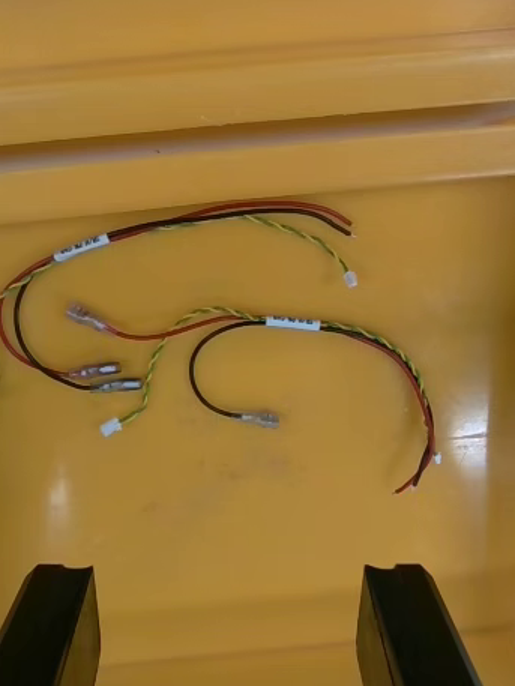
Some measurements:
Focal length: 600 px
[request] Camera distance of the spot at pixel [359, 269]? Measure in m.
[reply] approximately 0.248 m
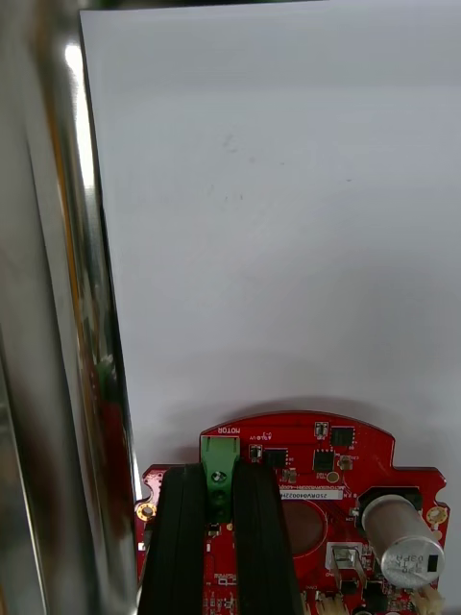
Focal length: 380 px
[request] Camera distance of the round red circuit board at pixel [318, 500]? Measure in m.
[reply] approximately 0.112 m
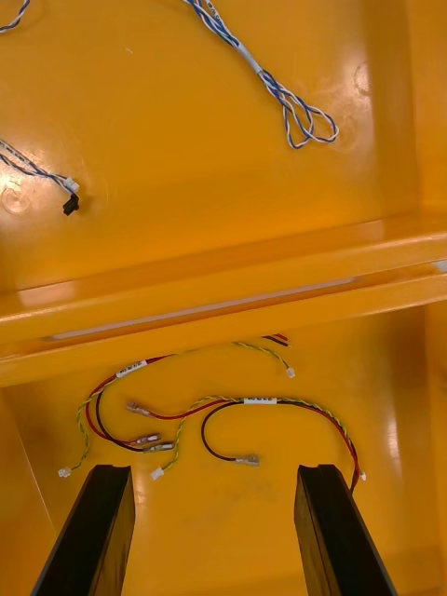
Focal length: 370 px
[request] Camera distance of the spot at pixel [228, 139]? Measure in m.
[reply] approximately 0.220 m
